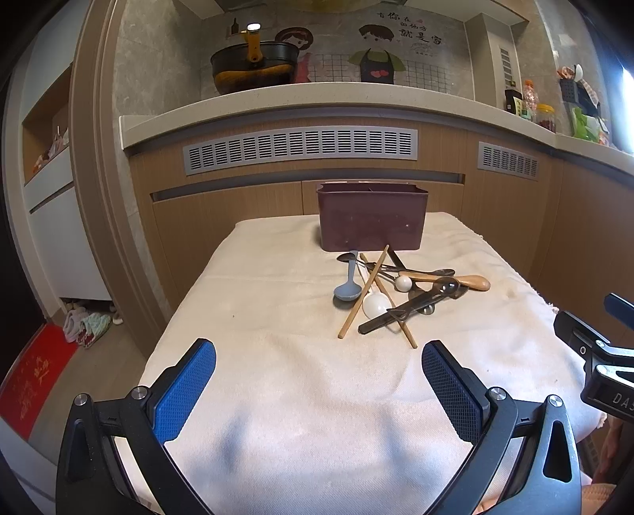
Of the two, the spot at pixel [351, 101] and the spot at pixel [298, 411], the one nearest the camera is the spot at pixel [298, 411].
The spot at pixel [193, 324] has a depth from the camera of twenty-seven centimetres.
In this photo, of the spot at pixel [254, 280] and the spot at pixel [358, 327], the one closer to the camera is the spot at pixel [358, 327].
Between the spot at pixel [394, 208] and the spot at pixel [317, 235], the one that lies farther from the camera is the spot at pixel [317, 235].
distance from the spot at pixel [298, 411] to the spot at pixel [254, 280] is roughly twenty-two centimetres
